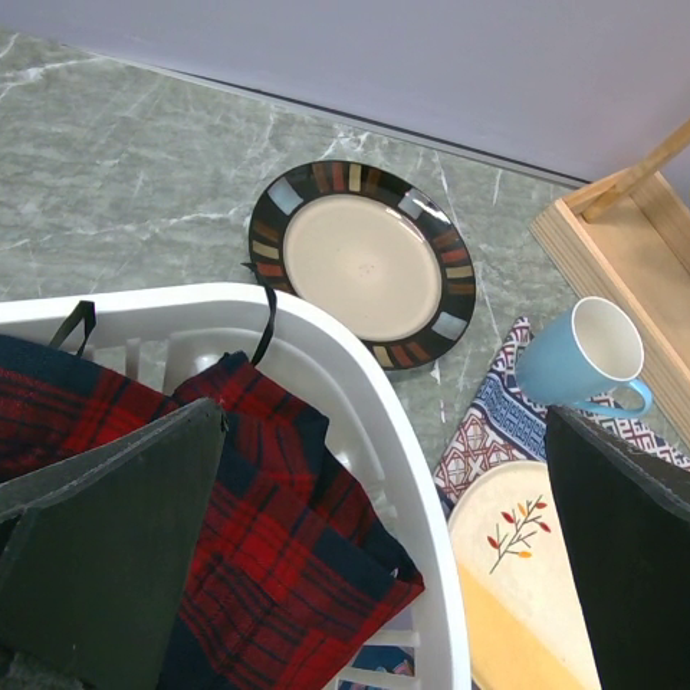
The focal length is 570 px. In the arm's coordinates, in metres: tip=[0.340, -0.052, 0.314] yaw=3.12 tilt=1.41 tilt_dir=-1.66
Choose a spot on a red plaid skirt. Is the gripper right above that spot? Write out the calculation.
Red plaid skirt: pixel (299, 574)
Spot straight below the gripper: (265, 520)
Gap right in the image ≈ 0.019 m
Gap up in the image ≈ -0.022 m
Image right, in the arm's axes = (cos(yaw), sin(yaw)) = (cos(3.12), sin(3.12)) = (-1.000, 0.022)
Image up, in the arm's axes = (-sin(yaw), cos(yaw)) = (-0.022, -1.000)
Move = gap right × image right + gap up × image up = 0.019 × (-1.000, 0.022) + (-0.022) × (-0.022, -1.000) = (-0.019, 0.022) m
Target = tip + move = (0.340, -0.052) + (-0.019, 0.022) = (0.321, -0.030) m
Length of the move = √((-0.019)² + 0.022²) = 0.029 m
Lined up (within 0.02 m)? 0.029 ≥ 0.02, so no
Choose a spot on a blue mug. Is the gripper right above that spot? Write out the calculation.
Blue mug: pixel (552, 370)
Spot straight below the gripper: (265, 520)
Gap right in the image ≈ 0.260 m
Gap up in the image ≈ 0.183 m
Image right, in the arm's axes = (cos(yaw), sin(yaw)) = (cos(3.12), sin(3.12)) = (-1.000, 0.022)
Image up, in the arm's axes = (-sin(yaw), cos(yaw)) = (-0.022, -1.000)
Move = gap right × image right + gap up × image up = 0.260 × (-1.000, 0.022) + 0.183 × (-0.022, -1.000) = (-0.264, -0.177) m
Target = tip + move = (0.340, -0.052) + (-0.264, -0.177) = (0.076, -0.229) m
Length of the move = √((-0.264)² + (-0.177)²) = 0.318 m
Lined up (within 0.02 m)? 0.318 ≥ 0.02, so no
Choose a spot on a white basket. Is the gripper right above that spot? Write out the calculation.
White basket: pixel (203, 322)
Spot straight below the gripper: (265, 520)
Gap right in the image ≈ -0.045 m
Gap up in the image ≈ 0.103 m
Image right, in the arm's axes = (cos(yaw), sin(yaw)) = (cos(3.12), sin(3.12)) = (-1.000, 0.022)
Image up, in the arm's axes = (-sin(yaw), cos(yaw)) = (-0.022, -1.000)
Move = gap right × image right + gap up × image up = -0.045 × (-1.000, 0.022) + 0.103 × (-0.022, -1.000) = (0.043, -0.104) m
Target = tip + move = (0.340, -0.052) + (0.043, -0.104) = (0.383, -0.156) m
Length of the move = √(0.043² + (-0.104)²) = 0.113 m
Lined up (within 0.02 m)? 0.113 ≥ 0.02, so no
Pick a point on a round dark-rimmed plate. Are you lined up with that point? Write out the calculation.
Round dark-rimmed plate: pixel (347, 237)
Spot straight below the gripper: (265, 520)
Gap right in the image ≈ 0.068 m
Gap up in the image ≈ 0.303 m
Image right, in the arm's axes = (cos(yaw), sin(yaw)) = (cos(3.12), sin(3.12)) = (-1.000, 0.022)
Image up, in the arm's axes = (-sin(yaw), cos(yaw)) = (-0.022, -1.000)
Move = gap right × image right + gap up × image up = 0.068 × (-1.000, 0.022) + 0.303 × (-0.022, -1.000) = (-0.075, -0.302) m
Target = tip + move = (0.340, -0.052) + (-0.075, -0.302) = (0.265, -0.354) m
Length of the move = √((-0.075)² + (-0.302)²) = 0.311 m
Lined up (within 0.02 m)? 0.311 ≥ 0.02, so no
